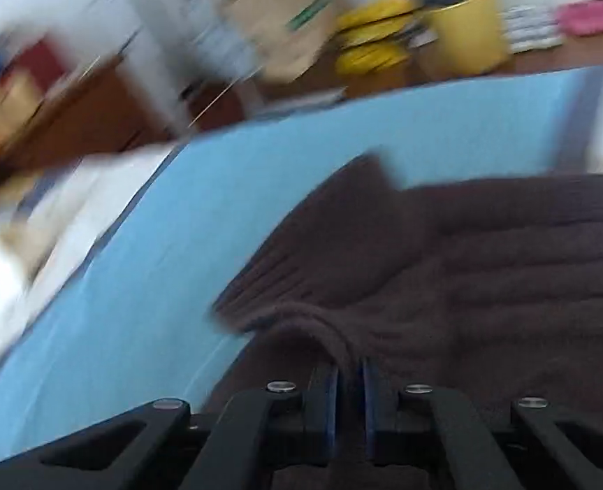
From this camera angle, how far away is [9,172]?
3.747 ft

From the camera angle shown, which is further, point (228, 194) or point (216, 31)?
point (216, 31)

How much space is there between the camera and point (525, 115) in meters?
0.347

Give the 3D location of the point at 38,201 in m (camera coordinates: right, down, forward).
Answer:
(-0.469, -0.077, 0.844)

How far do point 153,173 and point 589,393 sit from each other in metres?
0.610

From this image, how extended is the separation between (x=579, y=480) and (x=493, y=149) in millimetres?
307

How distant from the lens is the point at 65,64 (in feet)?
4.649

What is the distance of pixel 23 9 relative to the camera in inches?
55.26

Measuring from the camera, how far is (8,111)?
1184 millimetres

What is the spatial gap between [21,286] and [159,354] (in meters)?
0.332

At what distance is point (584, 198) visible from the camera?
0.219 meters

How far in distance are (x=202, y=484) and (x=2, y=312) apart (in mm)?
637

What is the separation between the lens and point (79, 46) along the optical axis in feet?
5.179

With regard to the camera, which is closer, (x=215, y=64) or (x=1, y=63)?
(x=1, y=63)

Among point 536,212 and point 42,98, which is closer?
point 536,212

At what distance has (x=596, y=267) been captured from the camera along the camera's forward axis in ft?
0.660

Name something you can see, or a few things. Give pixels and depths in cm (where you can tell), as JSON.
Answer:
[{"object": "sweater", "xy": [567, 296], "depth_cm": 20.1}, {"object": "paper bag", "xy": [281, 23], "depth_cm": 144.5}, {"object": "blue sheet", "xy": [288, 198]}, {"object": "yellow bin", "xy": [462, 30], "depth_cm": 127.9}]

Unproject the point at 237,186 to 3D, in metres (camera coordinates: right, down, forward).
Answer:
(-0.062, -0.057, 0.505)
